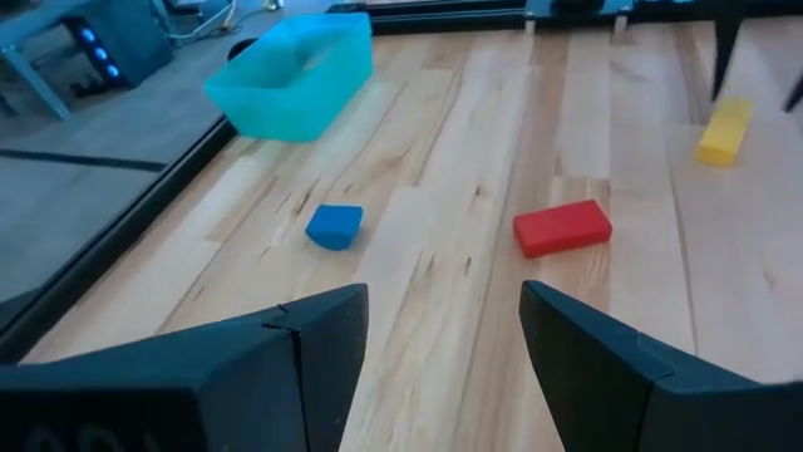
what move, relative to the hand itself, reaches the short yellow block
Report lengths in millimetres. Answer in a sentence.
Answer:
I'd say 237 mm right, 13 mm up and 225 mm forward.
Looking at the image, how far left or right of the fingertips is the blue cube seen at (333, 227), in millimetres? Answer in a sentence.
Answer:
That's 67 mm left.
Tell me the along-axis distance from the gripper's tips to the blue cube seen at (333, 227). Report lengths in millimetres. Tell me briefly.
Answer:
199 mm from the fingertips.
